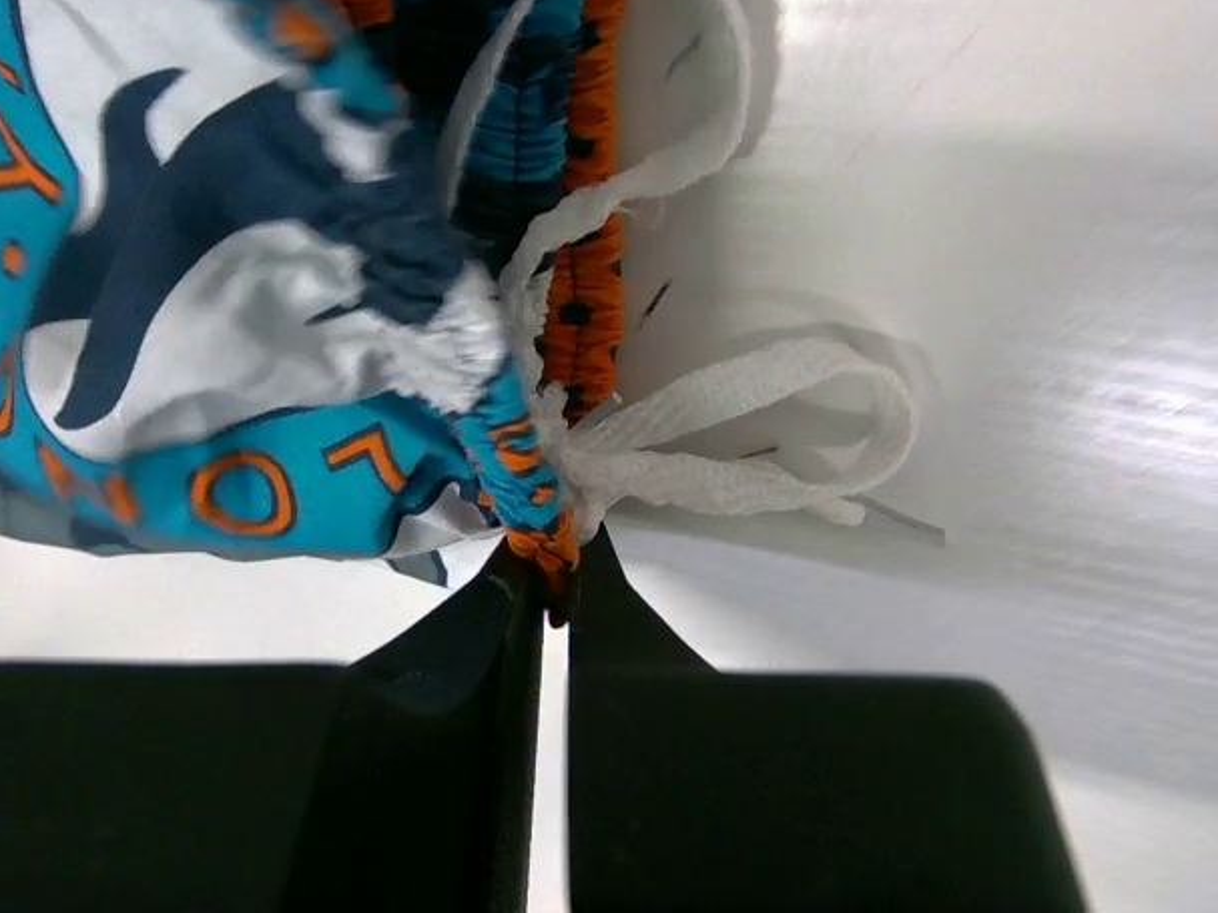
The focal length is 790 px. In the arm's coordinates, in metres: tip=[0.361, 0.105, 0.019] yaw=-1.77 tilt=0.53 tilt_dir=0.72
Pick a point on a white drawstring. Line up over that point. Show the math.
White drawstring: at (600, 456)
Where the gripper would land: (579, 505)
Offset right in the image ≈ 0.011 m
Offset up in the image ≈ 0.022 m
Image right, in the arm's axes = (cos(yaw), sin(yaw)) = (cos(-1.77), sin(-1.77)) = (-0.198, -0.980)
Image up, in the arm's axes = (-sin(yaw), cos(yaw)) = (0.980, -0.198)
Move = offset right · image right + offset up · image up = 0.011 · (-0.198, -0.980) + 0.022 · (0.980, -0.198) = (0.019, -0.015) m
Goal = tip + move = (0.361, 0.105) + (0.019, -0.015) = (0.380, 0.090) m
Length of the move = √(0.019² + (-0.015)²) = 0.024 m
Lined up to begin with (within 0.02 m)? 0.024 ≥ 0.02, so no
